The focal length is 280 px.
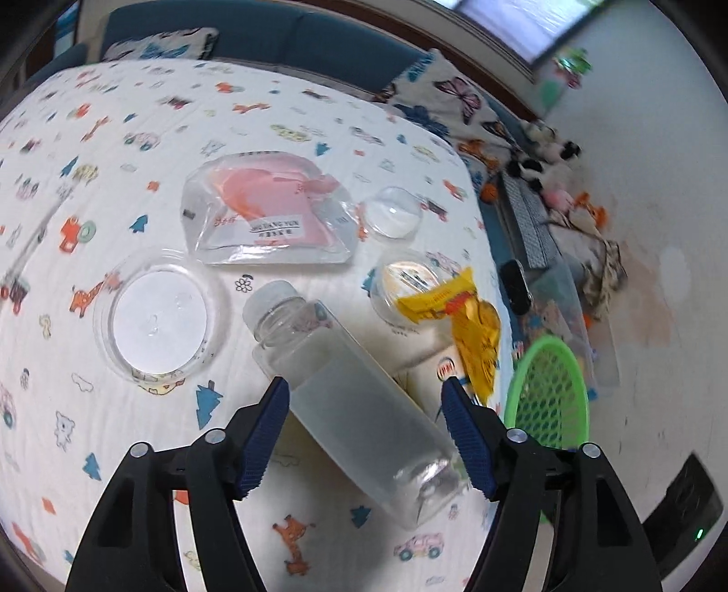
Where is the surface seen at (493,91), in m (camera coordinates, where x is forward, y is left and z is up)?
(1.001, -0.672, 1.126)

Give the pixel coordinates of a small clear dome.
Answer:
(394, 211)

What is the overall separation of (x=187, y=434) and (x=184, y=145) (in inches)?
10.47

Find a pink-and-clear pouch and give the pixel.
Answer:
[263, 214]

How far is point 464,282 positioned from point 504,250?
0.92m

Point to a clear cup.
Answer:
(404, 285)

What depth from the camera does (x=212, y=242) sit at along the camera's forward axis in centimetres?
16.4

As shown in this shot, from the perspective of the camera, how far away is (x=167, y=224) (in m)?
0.18

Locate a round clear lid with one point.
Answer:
(159,319)

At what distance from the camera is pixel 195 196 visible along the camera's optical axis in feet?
0.52

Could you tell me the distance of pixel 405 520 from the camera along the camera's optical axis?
0.371ft

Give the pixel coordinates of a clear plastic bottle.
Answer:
[354,396]

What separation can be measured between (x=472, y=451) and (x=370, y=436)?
0.205 feet

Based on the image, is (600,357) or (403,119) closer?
(403,119)

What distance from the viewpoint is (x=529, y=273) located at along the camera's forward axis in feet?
2.78

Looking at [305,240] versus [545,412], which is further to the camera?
[545,412]

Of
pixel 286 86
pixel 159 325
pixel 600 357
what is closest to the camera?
pixel 159 325

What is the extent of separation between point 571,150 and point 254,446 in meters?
1.36

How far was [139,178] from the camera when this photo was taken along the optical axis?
0.17 metres

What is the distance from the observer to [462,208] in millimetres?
365

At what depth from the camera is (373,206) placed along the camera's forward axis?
0.863 ft

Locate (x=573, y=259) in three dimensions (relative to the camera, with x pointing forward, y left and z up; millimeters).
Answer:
(728, -695, 168)
